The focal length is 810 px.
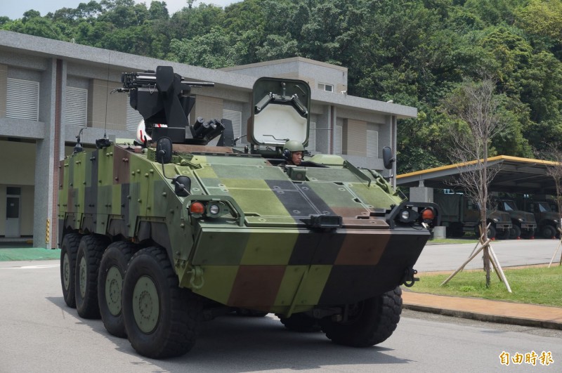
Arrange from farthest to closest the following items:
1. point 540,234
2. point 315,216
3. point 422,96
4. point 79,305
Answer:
point 422,96 > point 540,234 > point 79,305 > point 315,216

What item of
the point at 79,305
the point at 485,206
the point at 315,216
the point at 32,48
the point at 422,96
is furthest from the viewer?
the point at 422,96

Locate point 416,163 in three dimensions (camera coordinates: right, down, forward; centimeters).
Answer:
(807, -138, 4788)

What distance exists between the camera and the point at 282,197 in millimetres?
8633

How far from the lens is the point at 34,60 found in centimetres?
2620

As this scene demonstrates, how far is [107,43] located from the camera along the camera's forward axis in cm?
7281

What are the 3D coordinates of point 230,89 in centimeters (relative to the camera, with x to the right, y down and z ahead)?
(-199, -378, 3147)

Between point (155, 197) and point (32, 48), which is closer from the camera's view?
point (155, 197)

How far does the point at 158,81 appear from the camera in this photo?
11.2 meters

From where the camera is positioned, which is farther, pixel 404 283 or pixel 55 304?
pixel 55 304

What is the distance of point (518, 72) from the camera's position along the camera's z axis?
187 feet

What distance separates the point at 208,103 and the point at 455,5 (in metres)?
52.3

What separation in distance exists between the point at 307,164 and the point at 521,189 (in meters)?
39.6

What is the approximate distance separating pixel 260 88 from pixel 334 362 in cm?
377

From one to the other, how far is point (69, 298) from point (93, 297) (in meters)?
1.42

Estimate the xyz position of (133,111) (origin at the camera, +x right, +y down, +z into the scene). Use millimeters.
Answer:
(-5318, -2703, 29016)

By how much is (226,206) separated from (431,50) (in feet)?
161

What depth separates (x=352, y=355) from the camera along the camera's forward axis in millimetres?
9031

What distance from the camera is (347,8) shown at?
5544 cm

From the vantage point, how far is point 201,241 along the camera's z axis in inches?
300

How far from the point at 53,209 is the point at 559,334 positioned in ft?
62.4

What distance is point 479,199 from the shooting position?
1769cm

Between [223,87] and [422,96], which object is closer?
[223,87]
